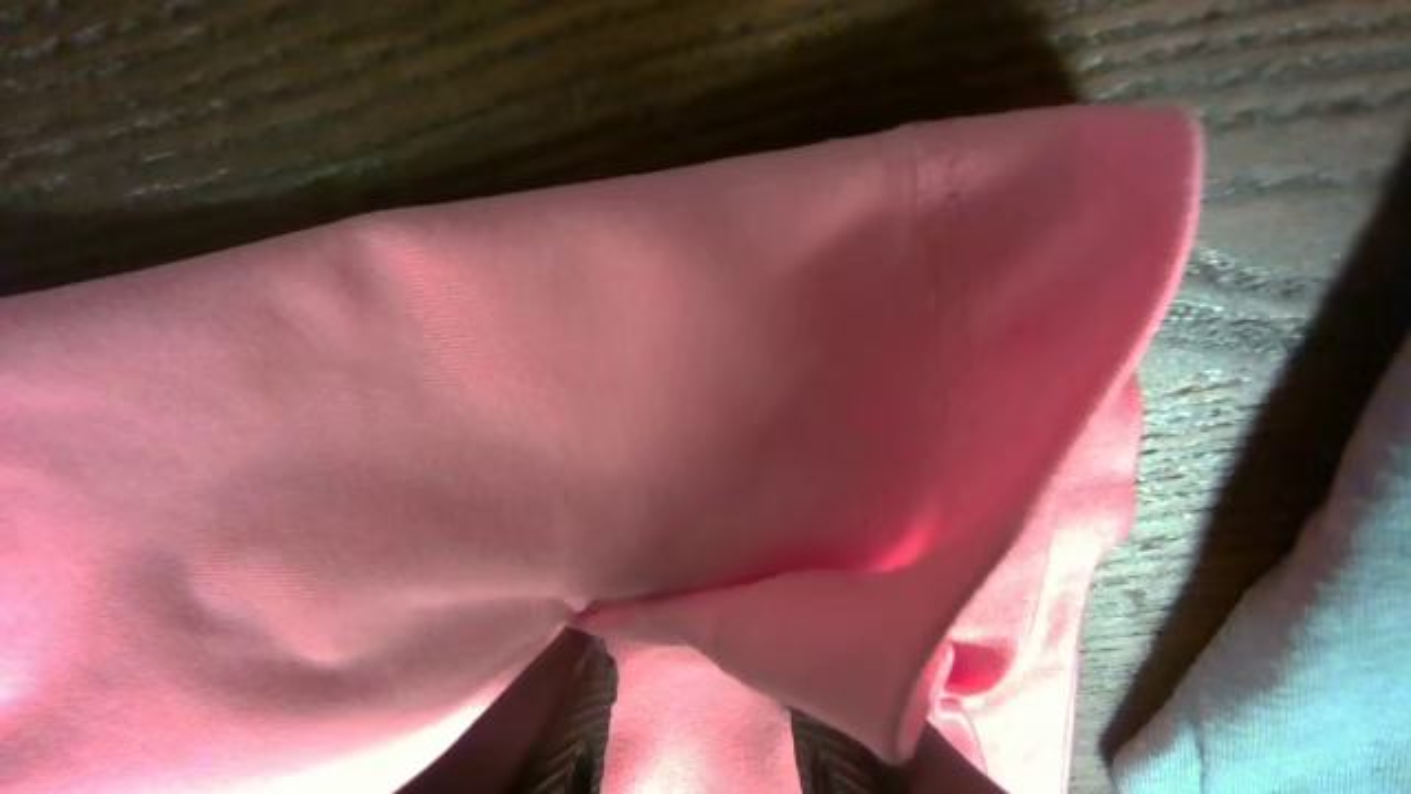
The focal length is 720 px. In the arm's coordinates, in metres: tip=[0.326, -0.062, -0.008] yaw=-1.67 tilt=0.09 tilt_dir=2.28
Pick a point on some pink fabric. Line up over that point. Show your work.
Pink fabric: pixel (708, 398)
Spot straight below the gripper: (697, 652)
Gap right in the image: about 0.001 m
Gap up in the image: about 0.039 m
Image right, in the arm's axes = (cos(yaw), sin(yaw)) = (cos(-1.67), sin(-1.67)) = (-0.099, -0.995)
Image up, in the arm's axes = (-sin(yaw), cos(yaw)) = (0.995, -0.099)
Move = gap right * image right + gap up * image up = 0.001 * (-0.099, -0.995) + 0.039 * (0.995, -0.099) = (0.039, -0.005) m
Target = tip + move = (0.326, -0.062) + (0.039, -0.005) = (0.365, -0.067) m
Length of the move = sqrt(0.039^2 + (-0.005)^2) = 0.039 m
Lined up before moving (within 0.02 m)? 0.039 >= 0.02, so no
